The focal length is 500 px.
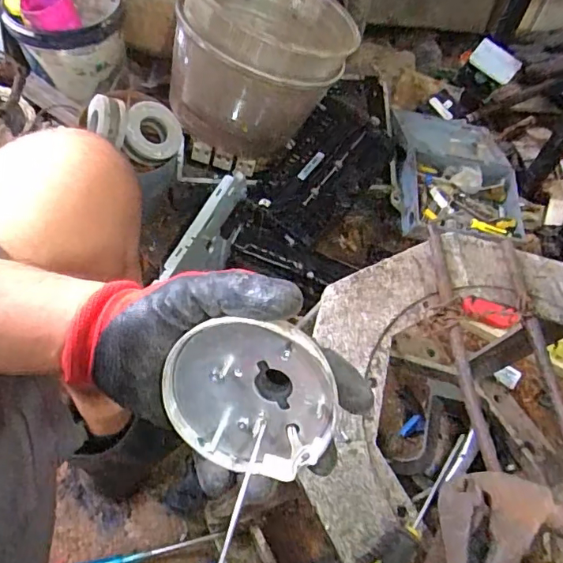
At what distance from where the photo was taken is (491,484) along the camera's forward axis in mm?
411

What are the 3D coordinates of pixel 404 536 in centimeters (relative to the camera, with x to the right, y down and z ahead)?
(8.9, 18.6, 38.1)

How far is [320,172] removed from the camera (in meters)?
0.886

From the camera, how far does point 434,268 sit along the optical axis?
20.65 inches

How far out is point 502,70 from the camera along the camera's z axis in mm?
1145

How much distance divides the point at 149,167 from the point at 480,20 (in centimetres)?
94.1

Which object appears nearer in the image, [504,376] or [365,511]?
[365,511]

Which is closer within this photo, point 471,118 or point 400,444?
point 400,444

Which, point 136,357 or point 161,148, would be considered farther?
point 161,148

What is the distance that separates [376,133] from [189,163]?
0.363 metres

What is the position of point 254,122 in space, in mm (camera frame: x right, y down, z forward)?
(-44, -257, 802)

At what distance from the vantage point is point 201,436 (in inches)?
11.39

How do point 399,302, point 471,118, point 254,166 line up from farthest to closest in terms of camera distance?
1. point 471,118
2. point 254,166
3. point 399,302

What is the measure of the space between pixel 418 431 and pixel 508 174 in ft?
1.654

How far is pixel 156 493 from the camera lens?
71.1 centimetres

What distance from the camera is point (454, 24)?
49.65 inches

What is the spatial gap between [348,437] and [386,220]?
69.2cm

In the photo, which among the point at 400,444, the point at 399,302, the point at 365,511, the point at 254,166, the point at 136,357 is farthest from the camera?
the point at 254,166

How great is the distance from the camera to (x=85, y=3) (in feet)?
2.992

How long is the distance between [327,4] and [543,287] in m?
0.642

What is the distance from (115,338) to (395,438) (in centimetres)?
61.4

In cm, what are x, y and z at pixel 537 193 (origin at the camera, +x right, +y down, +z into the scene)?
(51.0, -17.8, 103.5)

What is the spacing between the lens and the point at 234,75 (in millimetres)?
744
